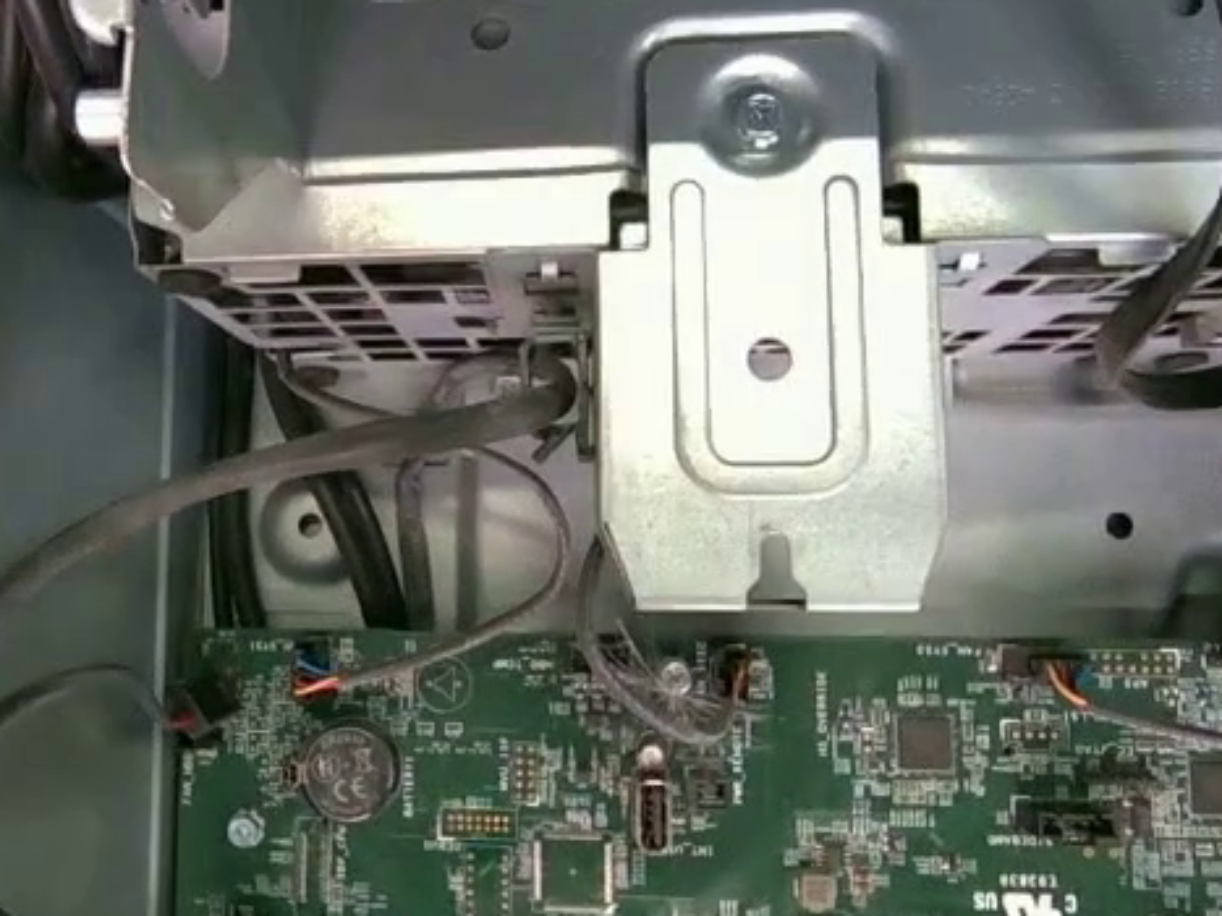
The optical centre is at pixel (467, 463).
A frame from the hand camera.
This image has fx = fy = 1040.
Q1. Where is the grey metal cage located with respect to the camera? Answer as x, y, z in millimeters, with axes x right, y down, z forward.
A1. (41, -36, 149)

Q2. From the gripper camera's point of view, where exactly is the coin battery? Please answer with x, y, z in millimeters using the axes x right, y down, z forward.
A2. (-27, 65, 222)

